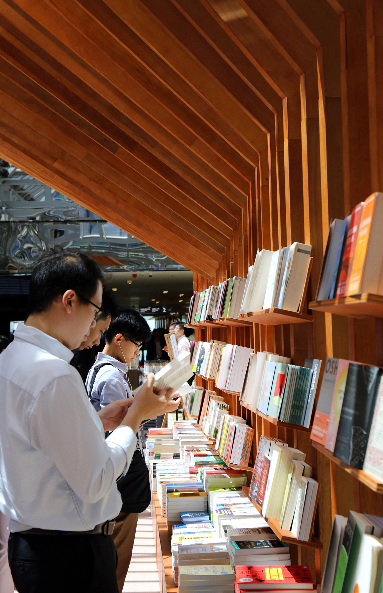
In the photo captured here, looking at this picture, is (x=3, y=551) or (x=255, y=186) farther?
(x=255, y=186)

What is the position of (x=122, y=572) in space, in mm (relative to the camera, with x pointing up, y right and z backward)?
(-1866, -467, -3084)

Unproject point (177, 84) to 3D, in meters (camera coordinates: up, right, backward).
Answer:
(1.36, -0.09, -2.92)

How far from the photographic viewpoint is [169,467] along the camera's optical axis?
4.17m

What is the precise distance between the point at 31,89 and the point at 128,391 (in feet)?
9.96

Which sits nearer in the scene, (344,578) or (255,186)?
(344,578)

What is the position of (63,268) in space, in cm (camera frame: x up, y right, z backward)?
(10, -45, -161)

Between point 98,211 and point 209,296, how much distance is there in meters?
2.04

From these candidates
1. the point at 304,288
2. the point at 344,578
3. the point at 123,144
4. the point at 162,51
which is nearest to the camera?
the point at 344,578

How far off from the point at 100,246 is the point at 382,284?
33.9 ft

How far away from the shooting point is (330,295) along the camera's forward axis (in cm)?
151

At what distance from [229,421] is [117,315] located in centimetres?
123

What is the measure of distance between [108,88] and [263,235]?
70.2 inches

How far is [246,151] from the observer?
310cm

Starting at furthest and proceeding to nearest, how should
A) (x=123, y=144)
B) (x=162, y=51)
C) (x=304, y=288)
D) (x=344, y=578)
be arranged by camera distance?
1. (x=123, y=144)
2. (x=162, y=51)
3. (x=304, y=288)
4. (x=344, y=578)

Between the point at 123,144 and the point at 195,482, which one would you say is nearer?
the point at 195,482

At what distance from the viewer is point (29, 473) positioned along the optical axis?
1408 millimetres

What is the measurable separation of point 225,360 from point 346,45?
241cm

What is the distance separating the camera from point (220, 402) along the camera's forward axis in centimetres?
441

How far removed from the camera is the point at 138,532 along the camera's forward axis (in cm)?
472

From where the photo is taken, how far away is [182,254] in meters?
5.70

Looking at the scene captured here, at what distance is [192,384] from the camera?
7.59 metres

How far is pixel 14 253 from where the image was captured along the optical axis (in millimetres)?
11242
